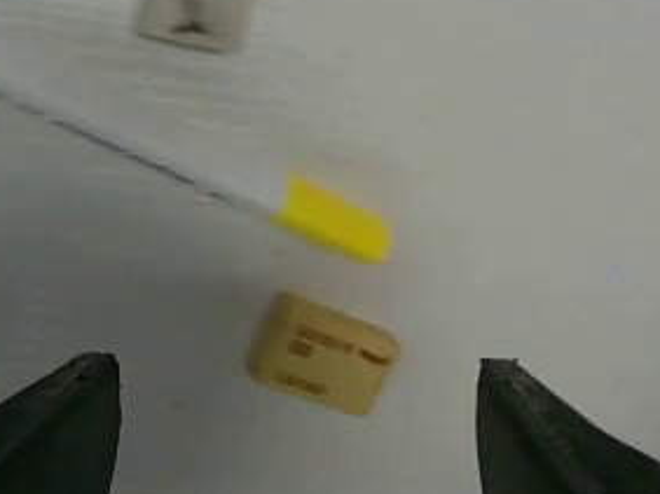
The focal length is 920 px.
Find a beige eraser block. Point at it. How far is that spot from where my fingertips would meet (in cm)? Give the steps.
Where the fingertips would meet: pixel (293, 377), depth ≈ 14.9 cm
Beige eraser block: pixel (314, 352), depth ≈ 22.6 cm
Forward = object depth - fingertip depth = 22.6 - 14.9 = 7.7 cm
Right of the fingertips ≈ 0.3 cm
Down from the fingertips ≈ 0.3 cm
Straight-line distance = sqrt(forward^2 + right^2 + down^2) = sqrt(7.7^2 + 0.3^2 + 0.3^2) = 7.7 cm
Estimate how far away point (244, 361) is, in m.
0.234
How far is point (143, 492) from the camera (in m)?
0.240
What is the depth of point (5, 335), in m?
0.212
